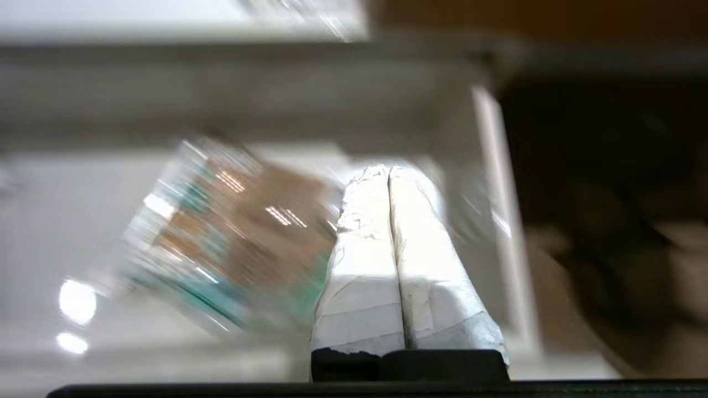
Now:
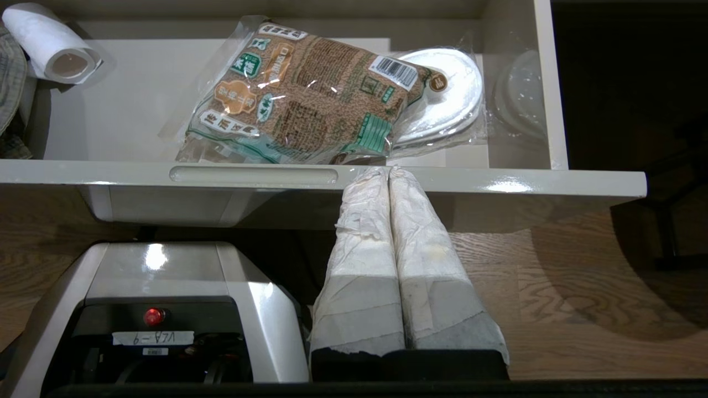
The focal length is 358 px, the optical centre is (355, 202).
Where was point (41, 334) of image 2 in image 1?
out of view
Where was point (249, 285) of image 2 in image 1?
out of view
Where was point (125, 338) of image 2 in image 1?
out of view
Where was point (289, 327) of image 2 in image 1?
out of view
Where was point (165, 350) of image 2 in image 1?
out of view
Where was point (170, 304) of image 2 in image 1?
out of view
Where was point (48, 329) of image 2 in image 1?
out of view
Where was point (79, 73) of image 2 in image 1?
out of view
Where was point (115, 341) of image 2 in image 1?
out of view
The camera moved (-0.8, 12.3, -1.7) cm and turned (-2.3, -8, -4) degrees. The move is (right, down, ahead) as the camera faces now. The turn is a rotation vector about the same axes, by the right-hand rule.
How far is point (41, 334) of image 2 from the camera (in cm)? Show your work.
Match in image 1: out of view, so can't triangulate
Estimated depth ≈ 53.7 cm
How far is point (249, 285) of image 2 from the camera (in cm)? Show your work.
Match in image 1: out of view, so can't triangulate
Estimated depth ≈ 54.8 cm
